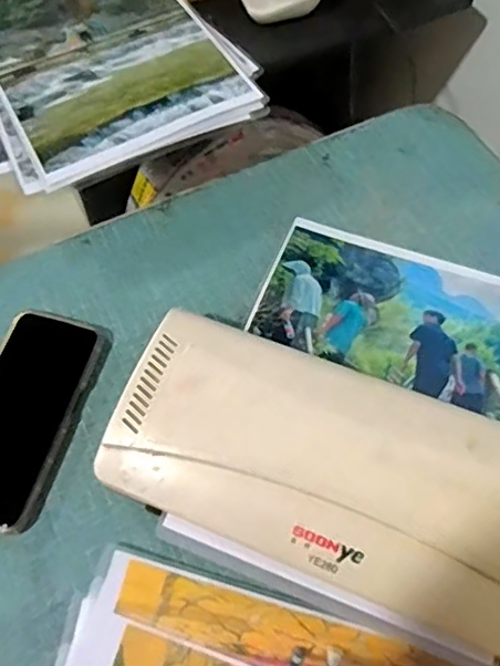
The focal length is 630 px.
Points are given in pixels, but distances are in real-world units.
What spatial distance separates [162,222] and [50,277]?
111 millimetres

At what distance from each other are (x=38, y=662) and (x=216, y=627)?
11.6 cm

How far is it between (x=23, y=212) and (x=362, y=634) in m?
0.959

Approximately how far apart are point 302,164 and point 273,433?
0.292 meters

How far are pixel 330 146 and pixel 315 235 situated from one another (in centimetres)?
11.1

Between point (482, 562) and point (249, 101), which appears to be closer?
point (482, 562)

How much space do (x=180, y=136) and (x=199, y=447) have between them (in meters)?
0.274

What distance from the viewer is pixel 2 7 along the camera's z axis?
63.4 centimetres

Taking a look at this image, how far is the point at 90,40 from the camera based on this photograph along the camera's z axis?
60.9cm

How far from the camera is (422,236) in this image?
57.1 centimetres

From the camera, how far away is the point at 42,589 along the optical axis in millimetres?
439

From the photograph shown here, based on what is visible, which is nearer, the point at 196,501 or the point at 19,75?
the point at 196,501

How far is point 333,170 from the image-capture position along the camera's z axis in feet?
1.982

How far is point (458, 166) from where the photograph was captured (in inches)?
23.90

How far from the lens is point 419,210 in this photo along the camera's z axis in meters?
0.583

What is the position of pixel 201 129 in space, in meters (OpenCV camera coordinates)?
(-0.044, -0.182, 0.547)

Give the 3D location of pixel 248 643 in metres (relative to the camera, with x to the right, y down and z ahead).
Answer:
(-0.003, 0.195, 0.423)

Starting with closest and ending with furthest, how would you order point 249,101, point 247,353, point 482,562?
point 482,562, point 247,353, point 249,101

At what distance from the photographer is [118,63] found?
1.945 feet

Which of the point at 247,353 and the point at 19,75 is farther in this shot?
the point at 19,75

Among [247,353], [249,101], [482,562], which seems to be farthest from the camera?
[249,101]

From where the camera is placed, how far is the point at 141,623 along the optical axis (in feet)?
1.391

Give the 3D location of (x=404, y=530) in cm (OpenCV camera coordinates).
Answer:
(9.1, 11.6, 40.1)
